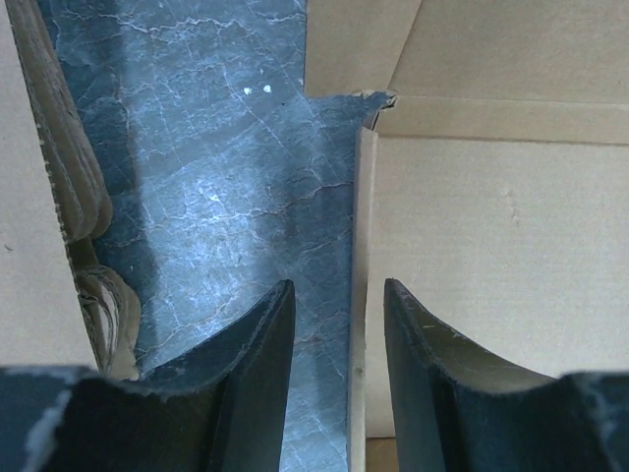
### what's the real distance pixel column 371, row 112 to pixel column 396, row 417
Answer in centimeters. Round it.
~10 centimeters

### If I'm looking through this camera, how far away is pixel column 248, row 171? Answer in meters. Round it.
~0.16 meters

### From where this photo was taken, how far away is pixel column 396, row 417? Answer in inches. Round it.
~4 inches

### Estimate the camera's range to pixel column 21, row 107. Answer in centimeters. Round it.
~11 centimeters

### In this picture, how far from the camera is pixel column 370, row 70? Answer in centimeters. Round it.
~12 centimeters

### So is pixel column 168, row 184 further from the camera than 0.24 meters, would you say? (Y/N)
N

